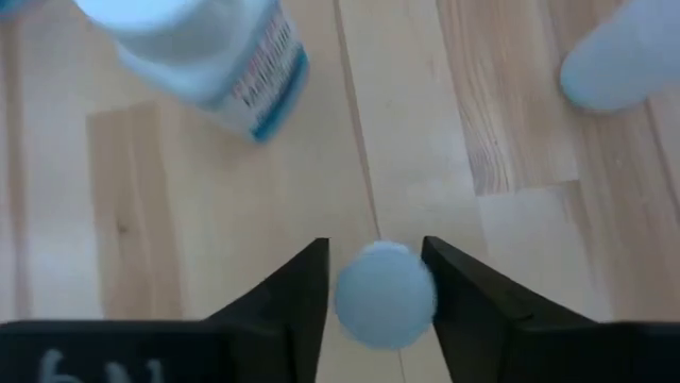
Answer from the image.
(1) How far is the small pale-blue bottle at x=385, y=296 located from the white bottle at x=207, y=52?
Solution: Straight line: 8.1 cm.
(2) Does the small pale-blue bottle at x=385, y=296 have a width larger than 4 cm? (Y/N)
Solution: N
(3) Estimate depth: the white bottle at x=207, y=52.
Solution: Looks like 9.4 cm.
